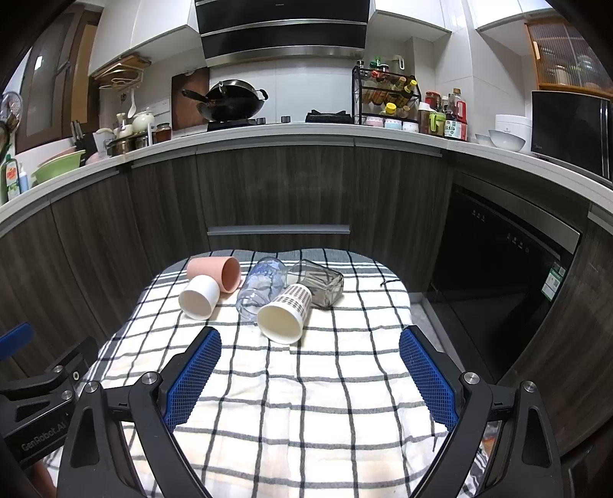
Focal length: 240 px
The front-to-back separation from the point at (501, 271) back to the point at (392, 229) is 402 mm.
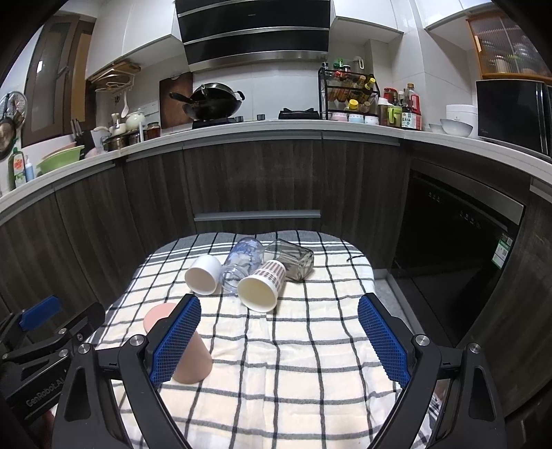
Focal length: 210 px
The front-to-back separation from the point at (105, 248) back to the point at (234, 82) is 372 mm.
